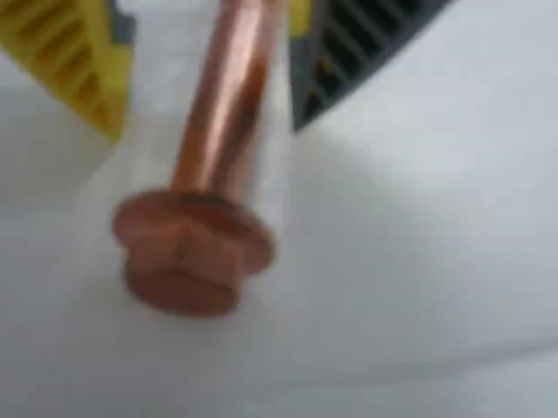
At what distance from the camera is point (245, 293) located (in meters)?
0.133

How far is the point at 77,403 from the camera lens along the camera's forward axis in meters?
0.153

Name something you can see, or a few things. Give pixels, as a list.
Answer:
- copper bolt [196,247]
